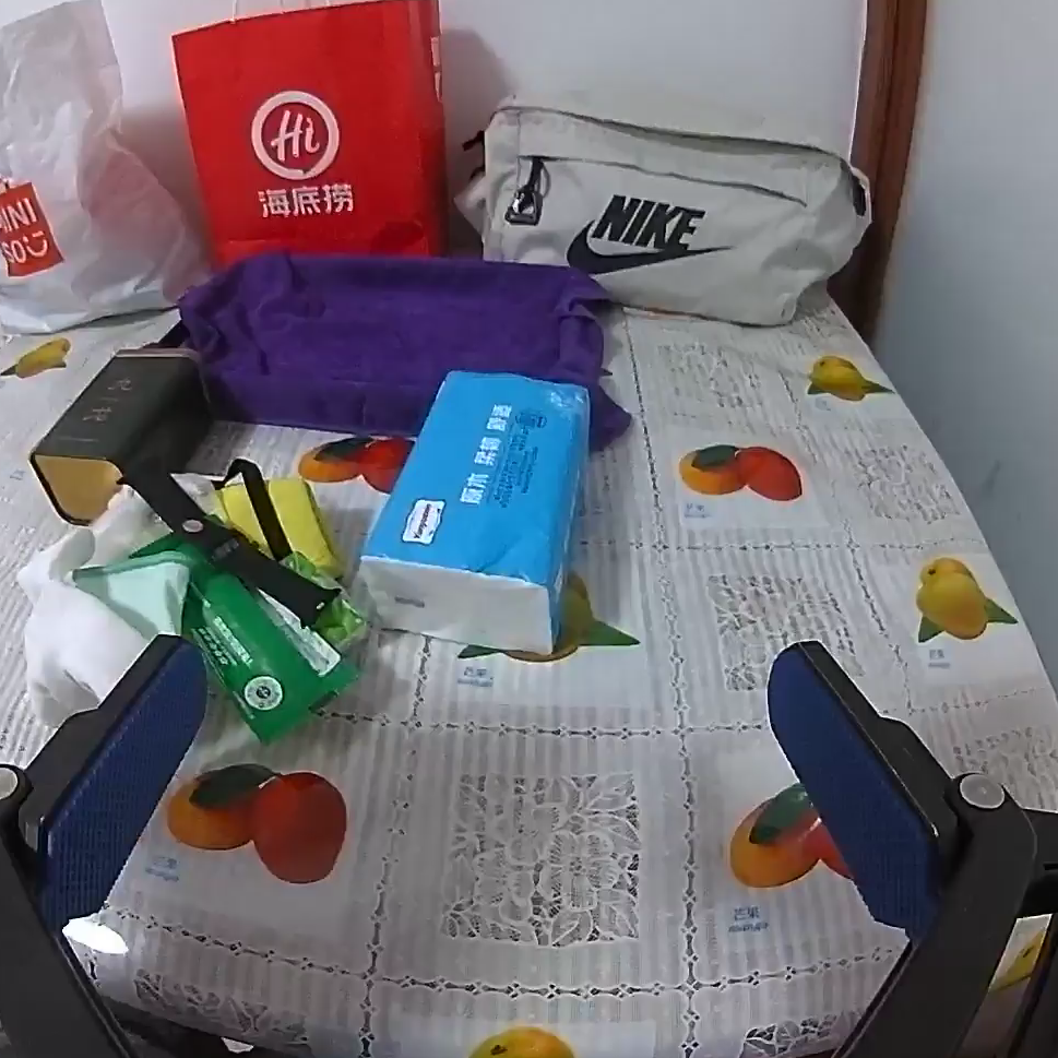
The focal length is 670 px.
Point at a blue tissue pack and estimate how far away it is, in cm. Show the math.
Location: (470, 544)
Edges: (392, 493), (572, 523)
Apparent size = √((572 − 392)² + (523 − 493)²) = 182 px
Real size ≈ 8.9 cm
Depth = focal length × real size / apparent size = 670 × 8.9 / 182 = 32.8 cm
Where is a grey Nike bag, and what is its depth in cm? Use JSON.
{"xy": [676, 203], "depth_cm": 53.5}
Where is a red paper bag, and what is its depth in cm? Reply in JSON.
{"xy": [311, 109], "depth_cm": 52.7}
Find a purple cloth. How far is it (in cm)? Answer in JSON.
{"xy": [306, 342], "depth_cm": 54.7}
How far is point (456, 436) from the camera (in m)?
0.361
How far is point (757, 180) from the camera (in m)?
0.522
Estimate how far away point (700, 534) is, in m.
0.377
